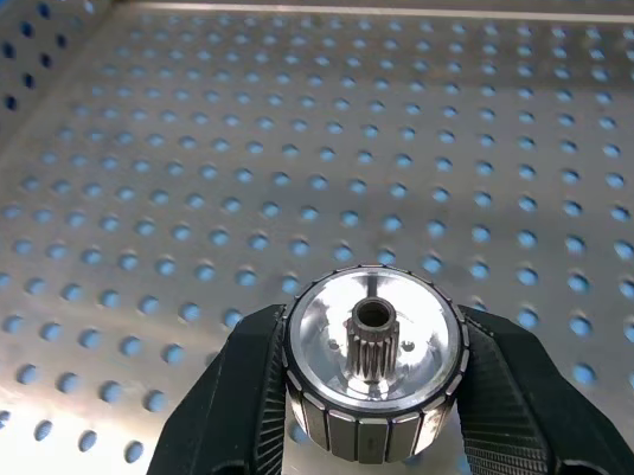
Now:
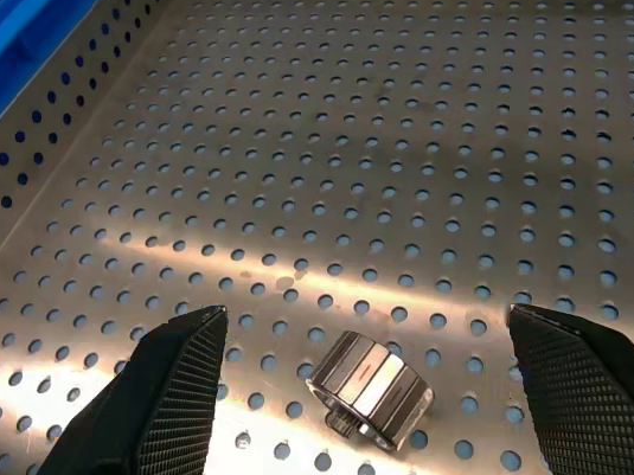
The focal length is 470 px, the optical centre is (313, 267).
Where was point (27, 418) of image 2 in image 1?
out of view
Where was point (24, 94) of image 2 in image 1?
out of view
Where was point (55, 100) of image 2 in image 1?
out of view
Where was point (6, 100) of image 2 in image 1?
out of view
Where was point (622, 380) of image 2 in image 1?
on the gripper
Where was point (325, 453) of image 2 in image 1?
out of view
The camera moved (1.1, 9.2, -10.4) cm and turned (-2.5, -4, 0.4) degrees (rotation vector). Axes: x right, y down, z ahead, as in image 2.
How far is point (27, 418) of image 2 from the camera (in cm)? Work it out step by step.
In image 1: out of view, so can't triangulate
Estimated depth ~ 20.4 cm
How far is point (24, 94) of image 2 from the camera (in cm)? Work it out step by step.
In image 1: out of view, so can't triangulate
Estimated depth ~ 25.3 cm
